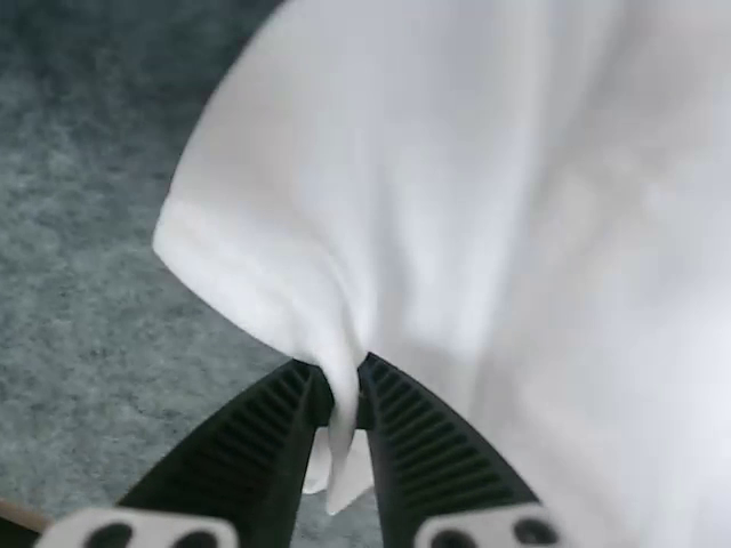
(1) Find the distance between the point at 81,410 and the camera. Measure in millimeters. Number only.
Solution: 147
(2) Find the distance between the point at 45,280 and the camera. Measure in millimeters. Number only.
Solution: 125
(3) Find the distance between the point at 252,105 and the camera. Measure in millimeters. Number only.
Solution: 102
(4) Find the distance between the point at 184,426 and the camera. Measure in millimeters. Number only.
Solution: 151
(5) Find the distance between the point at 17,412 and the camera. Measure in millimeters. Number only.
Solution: 146
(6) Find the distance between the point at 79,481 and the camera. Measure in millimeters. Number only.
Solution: 161
